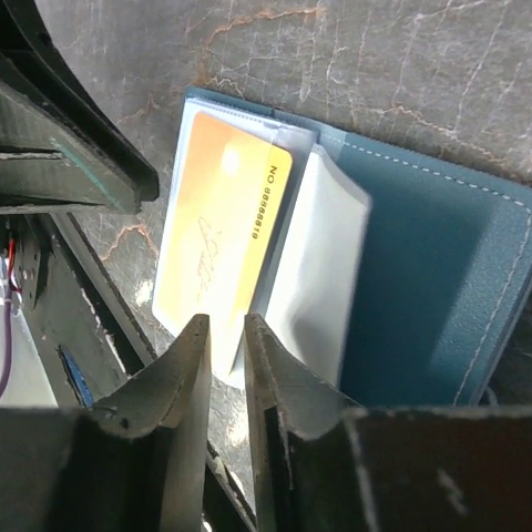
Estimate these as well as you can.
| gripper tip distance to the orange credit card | 5 centimeters. |
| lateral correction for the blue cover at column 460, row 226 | Right. |
